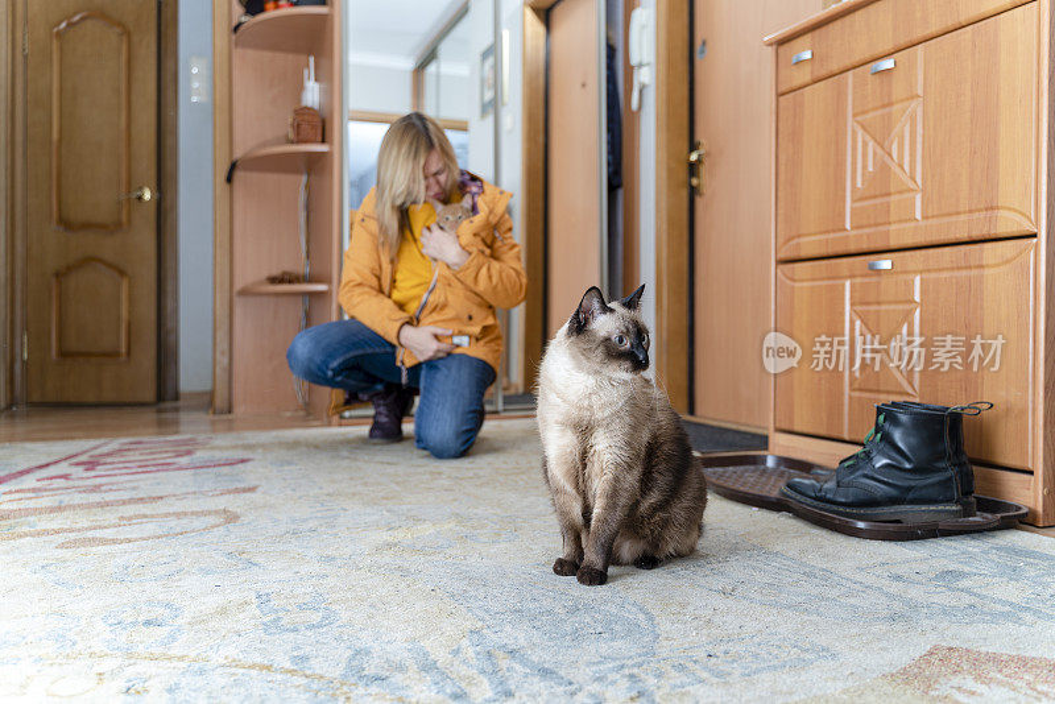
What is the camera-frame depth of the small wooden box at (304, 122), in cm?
347.7
